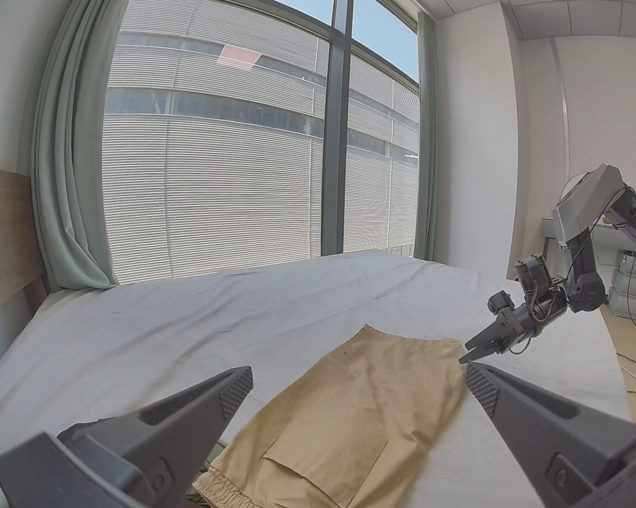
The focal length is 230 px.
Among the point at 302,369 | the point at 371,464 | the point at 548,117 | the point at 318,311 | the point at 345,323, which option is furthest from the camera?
the point at 548,117

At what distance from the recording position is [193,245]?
3.746ft

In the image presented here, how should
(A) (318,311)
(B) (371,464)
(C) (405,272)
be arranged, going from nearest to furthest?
(B) (371,464) < (A) (318,311) < (C) (405,272)

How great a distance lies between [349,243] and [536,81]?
2790mm

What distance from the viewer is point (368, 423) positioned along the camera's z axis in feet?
0.86

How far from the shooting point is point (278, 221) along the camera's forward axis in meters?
1.44

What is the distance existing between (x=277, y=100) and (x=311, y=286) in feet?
3.84

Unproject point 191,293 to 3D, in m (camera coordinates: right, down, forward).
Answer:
(-0.478, 0.147, 0.816)

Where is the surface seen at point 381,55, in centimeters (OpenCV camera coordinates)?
(50.2, -180.6, 161.0)

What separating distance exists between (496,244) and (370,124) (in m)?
1.49

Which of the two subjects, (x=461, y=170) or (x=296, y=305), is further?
(x=461, y=170)

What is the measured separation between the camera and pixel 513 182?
4.652 feet

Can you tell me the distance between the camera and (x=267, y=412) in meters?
0.27

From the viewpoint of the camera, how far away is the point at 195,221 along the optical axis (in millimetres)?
1137

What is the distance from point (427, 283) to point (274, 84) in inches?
57.48

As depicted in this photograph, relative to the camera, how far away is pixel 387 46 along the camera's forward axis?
5.337ft

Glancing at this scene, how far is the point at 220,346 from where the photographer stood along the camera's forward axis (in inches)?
19.53

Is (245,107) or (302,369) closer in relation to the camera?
(302,369)

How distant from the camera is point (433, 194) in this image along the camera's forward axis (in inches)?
74.97

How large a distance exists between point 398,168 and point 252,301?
176.5 centimetres

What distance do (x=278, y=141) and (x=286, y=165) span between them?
0.526ft

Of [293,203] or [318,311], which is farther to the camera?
[293,203]

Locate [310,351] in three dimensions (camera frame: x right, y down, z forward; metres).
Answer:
(-0.022, 0.215, 0.488)
